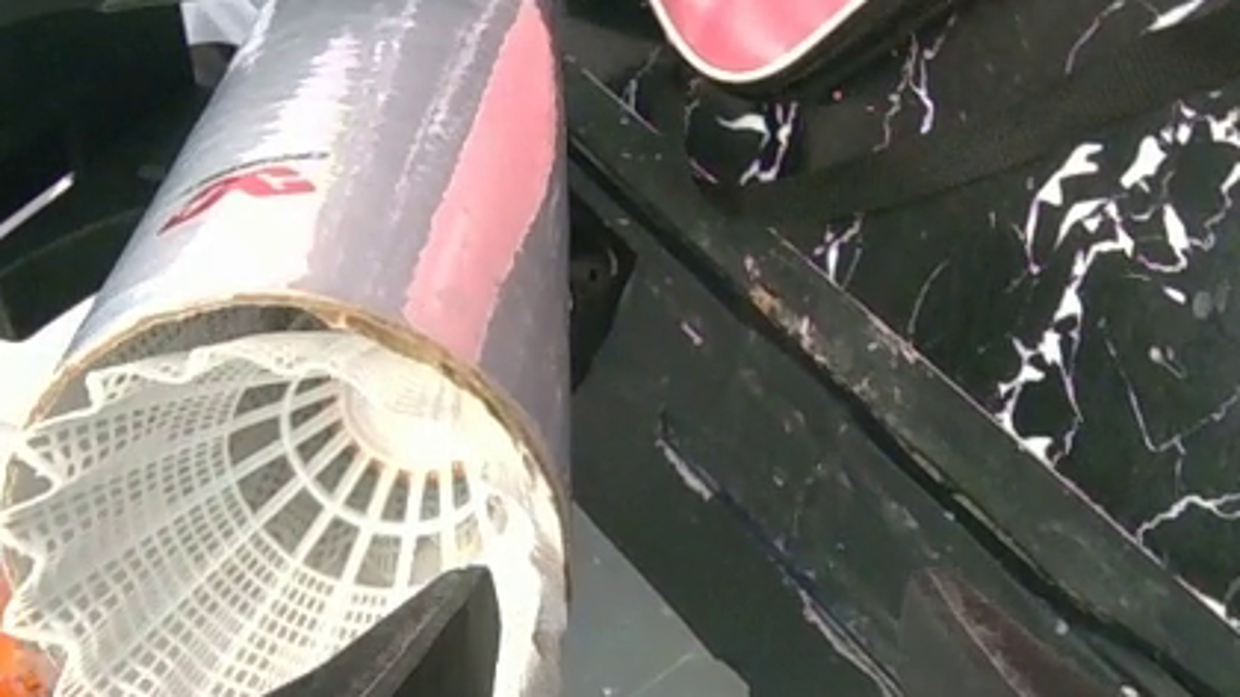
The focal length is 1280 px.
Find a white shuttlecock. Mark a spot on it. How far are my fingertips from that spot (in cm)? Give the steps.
Where the fingertips would meet: pixel (696, 598), depth ≈ 14.9 cm
White shuttlecock: pixel (279, 474), depth ≈ 16.2 cm
Forward = object depth − fingertip depth = 16.2 − 14.9 = 1.3 cm
Right of the fingertips ≈ -5.3 cm
Down from the fingertips ≈ -1.4 cm
Total distance = √(forward² + right² + down²) = √(1.3² + (-5.3)² + (-1.4)²) = 5.6 cm
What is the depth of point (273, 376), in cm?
14.8
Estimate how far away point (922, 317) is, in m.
0.40
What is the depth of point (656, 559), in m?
0.50
